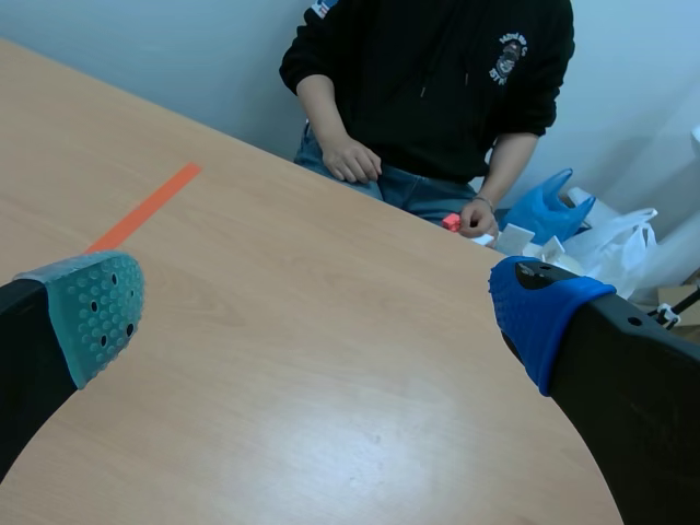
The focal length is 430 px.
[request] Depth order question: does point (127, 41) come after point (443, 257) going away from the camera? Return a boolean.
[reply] true
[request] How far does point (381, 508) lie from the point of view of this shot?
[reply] 341mm
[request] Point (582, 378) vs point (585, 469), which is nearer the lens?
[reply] point (582, 378)
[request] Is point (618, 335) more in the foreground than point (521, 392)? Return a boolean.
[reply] true
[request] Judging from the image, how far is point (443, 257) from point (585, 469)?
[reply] 289mm
